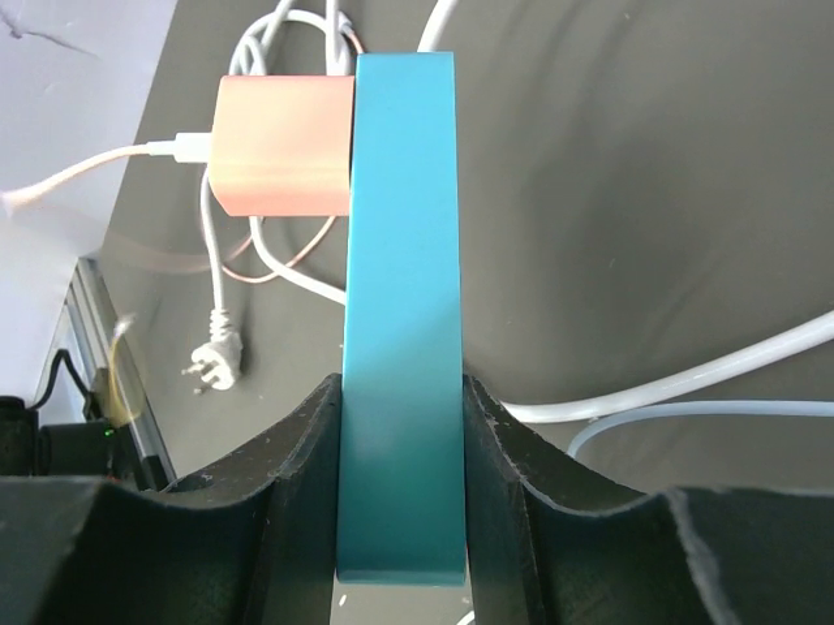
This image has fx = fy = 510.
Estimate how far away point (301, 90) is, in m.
0.158
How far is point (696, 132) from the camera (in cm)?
17.6
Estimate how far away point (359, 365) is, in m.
0.129
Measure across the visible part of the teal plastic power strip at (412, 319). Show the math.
Actual span ≈ 3.0 cm
Endpoints: (345, 319), (460, 319)
Span in pixels = 460 - 345 = 115 px
